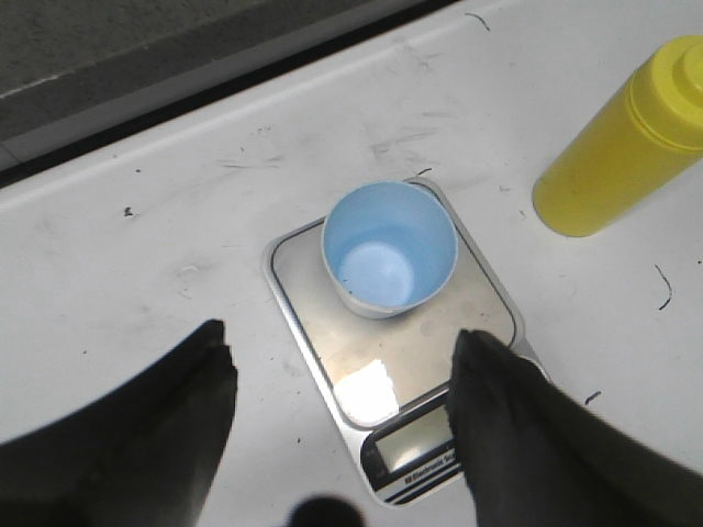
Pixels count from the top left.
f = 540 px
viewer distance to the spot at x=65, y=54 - 34.9 centimetres.
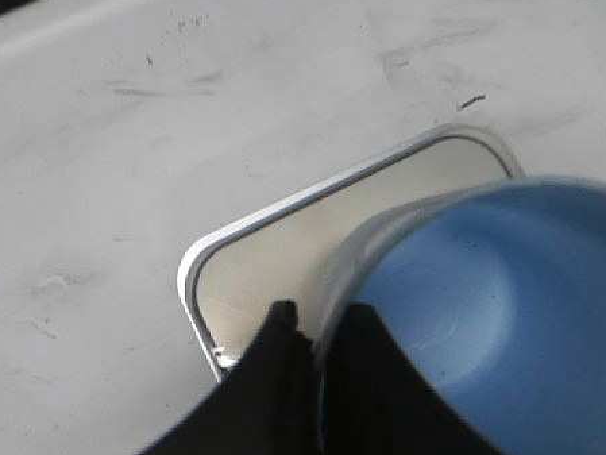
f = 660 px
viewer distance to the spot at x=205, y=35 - 30.8 centimetres.
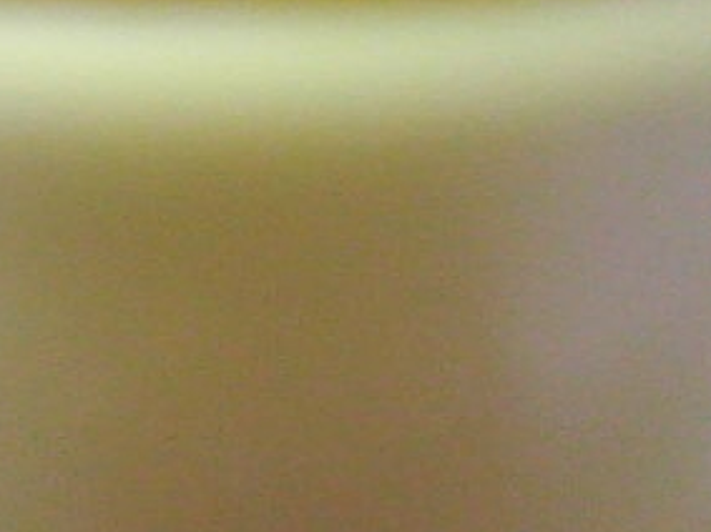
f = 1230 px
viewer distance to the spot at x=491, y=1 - 16.9 centimetres.
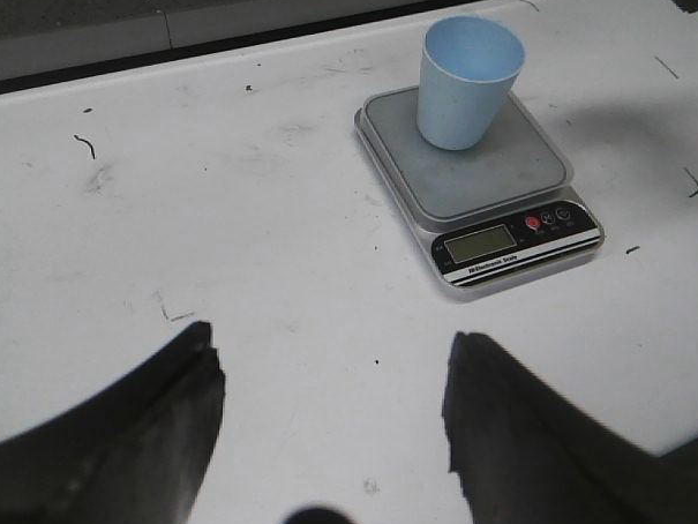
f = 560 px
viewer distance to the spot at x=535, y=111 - 55.6 centimetres.
